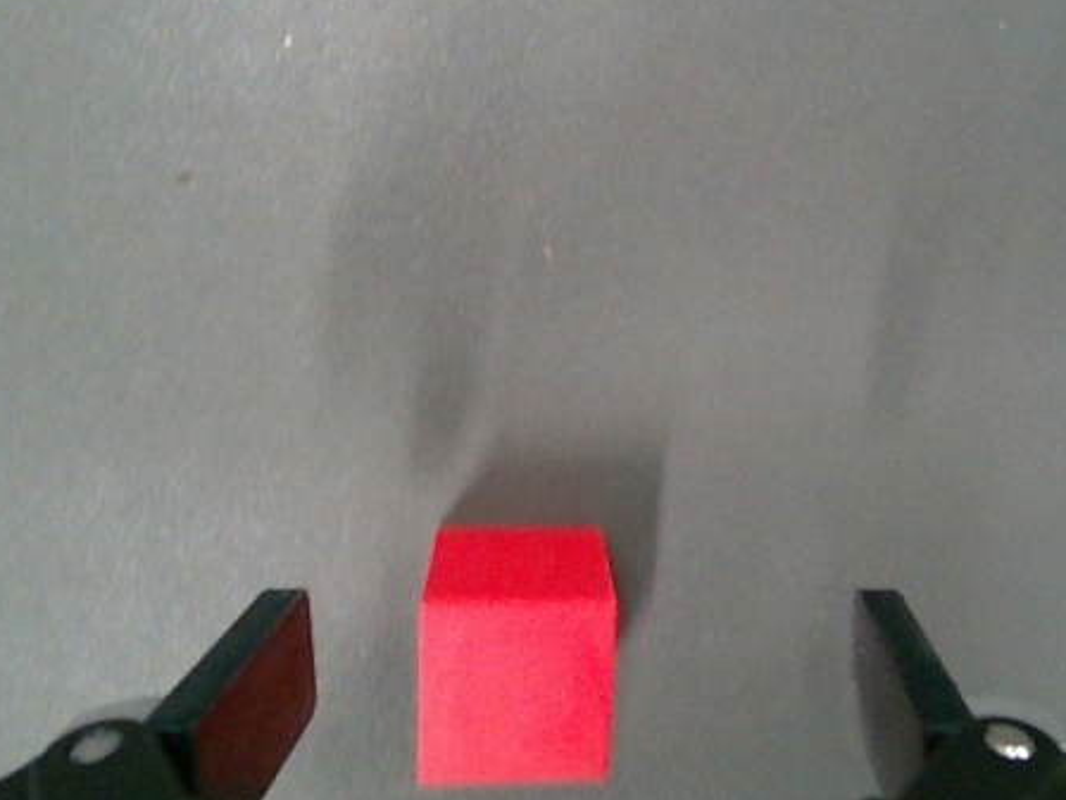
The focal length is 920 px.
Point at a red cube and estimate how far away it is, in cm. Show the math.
Pixel: (519, 605)
Edges: (518, 527), (518, 784)
Apparent size = 784 - 527 = 257 px
True size ≈ 4.8 cm
Depth = focal length · true size / apparent size = 920 · 4.8 / 257 = 17.2 cm
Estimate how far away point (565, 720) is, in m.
0.158
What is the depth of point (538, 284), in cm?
19.1
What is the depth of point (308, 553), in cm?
18.9
